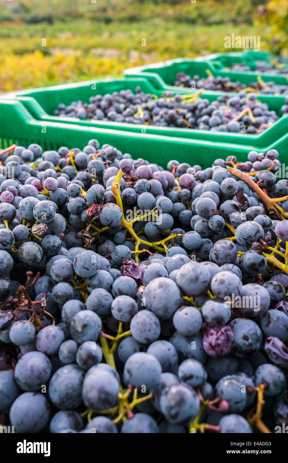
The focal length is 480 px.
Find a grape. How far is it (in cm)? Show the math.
Location: (99, 390)
Edges: (99, 369), (100, 411)
Size in the image = √((100 - 99)² + (411 - 369)²) = 42 px
Actual size ≈ 1.5 cm
Depth = focal length · actual size / size in the image = 480 · 1.5 / 42 = 17.1 cm
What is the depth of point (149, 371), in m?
0.176
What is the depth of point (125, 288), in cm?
20.0
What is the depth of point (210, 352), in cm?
18.4
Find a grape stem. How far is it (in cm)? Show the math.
Location: (130, 224)
Edges: (112, 184), (158, 251)
Size in the image = √((158 - 112)² + (251 - 184)²) = 81 px
Actual size ≈ 4.0 cm
Depth = focal length · actual size / size in the image = 480 · 4.0 / 81 = 23.7 cm
